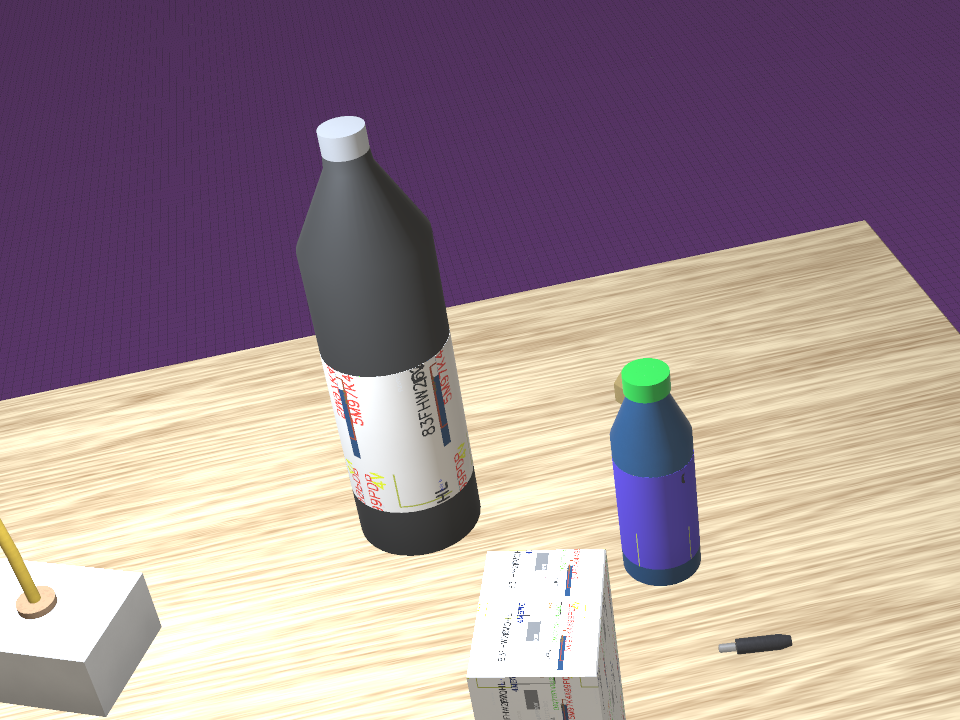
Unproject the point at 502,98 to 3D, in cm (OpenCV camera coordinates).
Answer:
(5.9, -68.1, 386.2)

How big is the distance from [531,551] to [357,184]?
25.7 centimetres

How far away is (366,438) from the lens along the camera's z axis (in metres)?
0.99

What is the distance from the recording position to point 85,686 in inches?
36.90

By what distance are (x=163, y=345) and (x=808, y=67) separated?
5.867 feet

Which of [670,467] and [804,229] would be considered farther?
[804,229]

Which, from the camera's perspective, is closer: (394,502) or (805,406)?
(394,502)

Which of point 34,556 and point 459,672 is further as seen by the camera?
point 34,556

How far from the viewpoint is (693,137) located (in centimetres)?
353.5

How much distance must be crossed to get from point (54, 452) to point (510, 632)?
1.914 ft

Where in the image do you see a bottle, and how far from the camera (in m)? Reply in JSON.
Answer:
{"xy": [386, 350], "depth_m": 0.943}

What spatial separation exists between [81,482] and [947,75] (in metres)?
2.96

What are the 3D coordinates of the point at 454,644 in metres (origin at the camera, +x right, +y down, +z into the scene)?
(-0.017, 0.185, 0.965)

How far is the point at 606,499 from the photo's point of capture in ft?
3.49

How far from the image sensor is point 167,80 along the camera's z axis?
14.017 ft

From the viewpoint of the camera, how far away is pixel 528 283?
10.148 feet

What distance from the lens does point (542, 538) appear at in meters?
1.04

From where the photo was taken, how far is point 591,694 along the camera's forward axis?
726 millimetres
